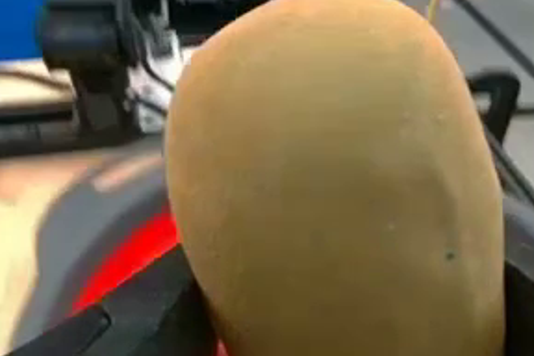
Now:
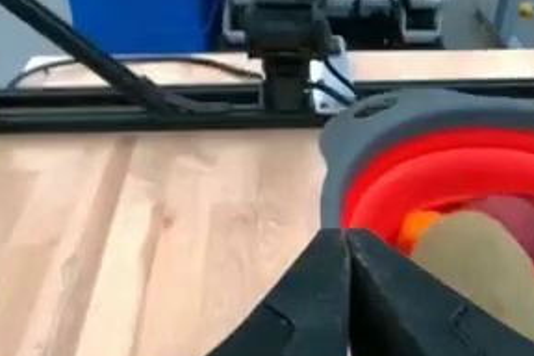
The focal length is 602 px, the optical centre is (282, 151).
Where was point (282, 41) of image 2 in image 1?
[79, 51]
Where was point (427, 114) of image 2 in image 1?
hidden
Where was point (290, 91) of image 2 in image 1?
[105, 107]
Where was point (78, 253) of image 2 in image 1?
out of view
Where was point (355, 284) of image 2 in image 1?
on the gripper
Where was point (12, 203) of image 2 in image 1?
out of view
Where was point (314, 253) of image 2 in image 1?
on the gripper
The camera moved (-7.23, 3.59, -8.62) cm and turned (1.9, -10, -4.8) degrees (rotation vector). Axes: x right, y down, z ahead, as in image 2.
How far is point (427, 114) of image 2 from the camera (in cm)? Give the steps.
Same point in image 1: hidden, so can't triangulate
Depth ~ 33.8 cm
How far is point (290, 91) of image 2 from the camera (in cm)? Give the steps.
Same point in image 1: (105, 107)
Lens distortion: small
With the camera's turn undone = (105, 107) rotated by (-1.9, 10, 4.8) degrees = (218, 118)
Disparity in x = 218 - 290 = -72 px
Pixels from centre = 218 - 282 = -64 px
Depth = (focal length * move right - pixels from centre * move ahead) / disparity = (602 * (-7.23) - (-64) * (-8.62)) / (-72) = (-4352.46 - 551.68) / (-72) = -4904.14 / (-72) = 68.1 cm
